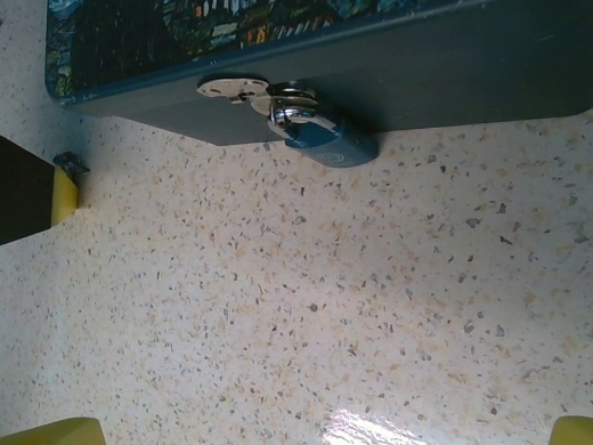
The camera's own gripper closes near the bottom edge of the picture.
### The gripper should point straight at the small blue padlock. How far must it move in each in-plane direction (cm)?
Right: 0.2 cm / up: 4.6 cm.

